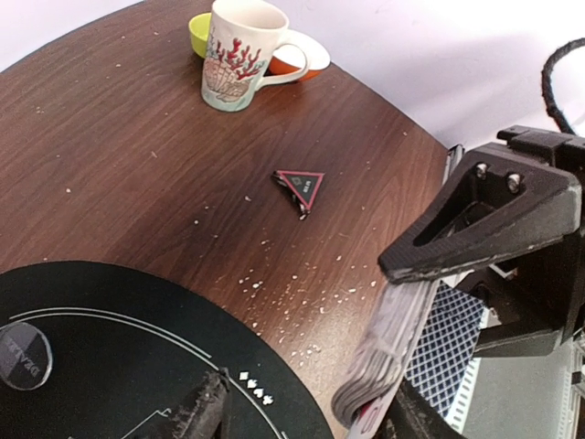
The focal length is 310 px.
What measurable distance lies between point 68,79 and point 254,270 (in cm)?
38.4

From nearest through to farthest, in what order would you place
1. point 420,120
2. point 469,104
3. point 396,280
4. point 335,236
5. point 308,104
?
1. point 396,280
2. point 335,236
3. point 308,104
4. point 469,104
5. point 420,120

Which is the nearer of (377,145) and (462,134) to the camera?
(377,145)

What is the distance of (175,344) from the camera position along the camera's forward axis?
0.25 meters

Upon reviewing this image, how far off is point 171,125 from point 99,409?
12.79 inches

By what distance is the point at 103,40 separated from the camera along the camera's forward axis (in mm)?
370

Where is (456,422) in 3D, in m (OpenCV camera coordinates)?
(0.202, 0.253, 0.311)

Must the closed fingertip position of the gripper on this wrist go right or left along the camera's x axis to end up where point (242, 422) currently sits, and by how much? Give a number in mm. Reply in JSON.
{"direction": "left", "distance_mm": 54}

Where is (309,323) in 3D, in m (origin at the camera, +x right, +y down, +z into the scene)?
(0.008, 0.098, 0.309)

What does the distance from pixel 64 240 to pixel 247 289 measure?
196mm

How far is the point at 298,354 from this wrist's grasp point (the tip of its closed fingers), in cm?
20.9

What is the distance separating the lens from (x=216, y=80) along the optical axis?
0.34 meters

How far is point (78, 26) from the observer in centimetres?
36.3

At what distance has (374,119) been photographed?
0.52m

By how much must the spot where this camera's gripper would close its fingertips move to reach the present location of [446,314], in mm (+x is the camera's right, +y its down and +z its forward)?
(61, -16, 25)

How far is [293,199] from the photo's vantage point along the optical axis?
36.9 centimetres

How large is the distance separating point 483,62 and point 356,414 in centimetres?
63.0

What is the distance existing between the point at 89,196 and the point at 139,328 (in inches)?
5.94

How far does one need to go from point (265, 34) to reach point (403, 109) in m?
0.42

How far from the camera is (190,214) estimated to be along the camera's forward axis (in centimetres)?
31.1

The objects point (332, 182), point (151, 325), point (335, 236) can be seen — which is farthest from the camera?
point (332, 182)

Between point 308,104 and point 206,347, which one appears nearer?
point 206,347

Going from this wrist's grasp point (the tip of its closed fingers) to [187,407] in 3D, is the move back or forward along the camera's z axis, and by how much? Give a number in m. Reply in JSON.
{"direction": "back", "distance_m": 0.025}

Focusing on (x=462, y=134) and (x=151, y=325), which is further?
(x=462, y=134)

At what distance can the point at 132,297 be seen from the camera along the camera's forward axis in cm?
25.0

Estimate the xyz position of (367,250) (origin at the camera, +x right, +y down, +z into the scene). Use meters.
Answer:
(0.084, 0.027, 0.381)

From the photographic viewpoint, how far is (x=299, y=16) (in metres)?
0.57
